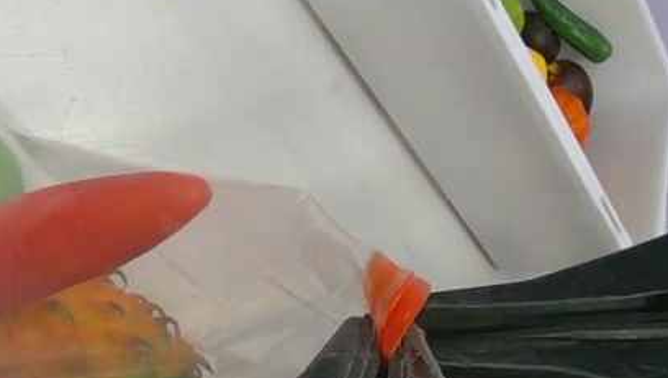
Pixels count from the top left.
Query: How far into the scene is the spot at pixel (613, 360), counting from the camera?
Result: Estimated at 17.6 centimetres.
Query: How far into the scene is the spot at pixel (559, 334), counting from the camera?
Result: Estimated at 18.6 centimetres.
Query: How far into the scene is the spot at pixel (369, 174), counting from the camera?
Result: Estimated at 55.4 centimetres.
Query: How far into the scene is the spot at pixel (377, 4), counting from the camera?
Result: Estimated at 49.2 centimetres.
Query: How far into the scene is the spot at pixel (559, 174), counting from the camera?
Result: Estimated at 51.7 centimetres.
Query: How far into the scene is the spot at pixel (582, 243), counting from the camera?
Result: Estimated at 56.6 centimetres.
